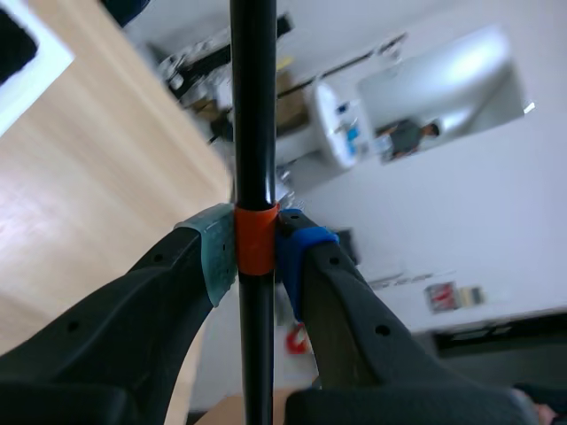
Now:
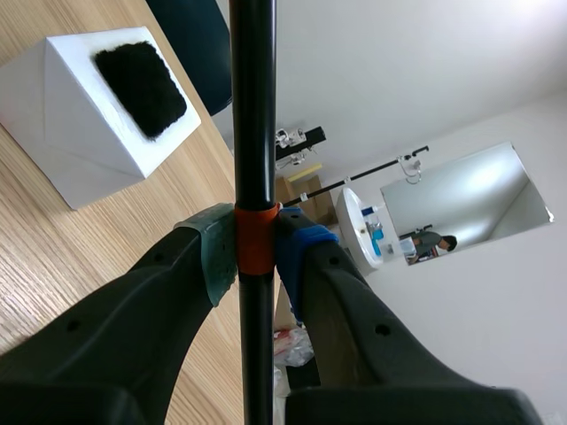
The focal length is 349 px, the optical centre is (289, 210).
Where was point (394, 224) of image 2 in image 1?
[371, 120]
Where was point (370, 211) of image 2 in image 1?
[345, 109]
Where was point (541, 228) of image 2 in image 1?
[517, 122]
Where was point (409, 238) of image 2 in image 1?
[387, 134]
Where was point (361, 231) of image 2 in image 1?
[335, 131]
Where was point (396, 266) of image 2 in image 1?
[372, 164]
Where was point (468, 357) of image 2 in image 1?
[436, 246]
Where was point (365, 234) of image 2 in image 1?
[339, 133]
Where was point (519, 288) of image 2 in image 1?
[490, 180]
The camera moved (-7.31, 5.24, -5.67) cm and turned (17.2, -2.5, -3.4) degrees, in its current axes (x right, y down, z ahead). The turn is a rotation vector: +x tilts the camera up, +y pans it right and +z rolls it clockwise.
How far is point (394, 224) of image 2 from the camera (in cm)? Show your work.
Same point in image 1: (371, 120)
Lens distortion: small
Without the rotation = (371, 120) rotated by (-17.2, 2.5, 3.4) degrees = (387, 232)
Disparity in y = 232 - 224 = 8 px, too small to triangulate
Depth ~ 262.7 cm
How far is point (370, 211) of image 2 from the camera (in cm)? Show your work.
Same point in image 1: (345, 109)
Lens distortion: small
Without the rotation = (345, 109) rotated by (-17.2, 2.5, 3.4) degrees = (361, 220)
Disparity in x = 361 - 370 = -9 px, too small to triangulate
Depth ~ 268.6 cm
